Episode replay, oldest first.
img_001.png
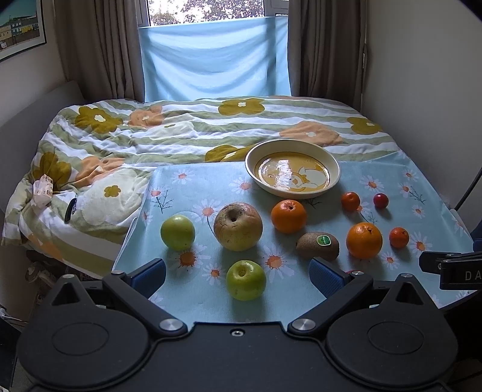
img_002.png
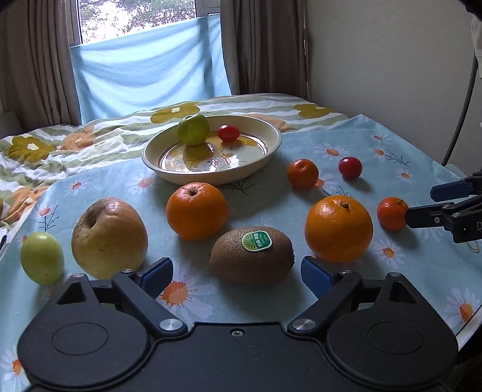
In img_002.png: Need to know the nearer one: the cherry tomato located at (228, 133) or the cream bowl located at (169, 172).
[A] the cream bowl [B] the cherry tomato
A
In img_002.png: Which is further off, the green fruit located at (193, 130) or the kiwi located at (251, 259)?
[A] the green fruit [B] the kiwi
A
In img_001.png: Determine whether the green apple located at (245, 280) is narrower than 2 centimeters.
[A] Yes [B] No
B
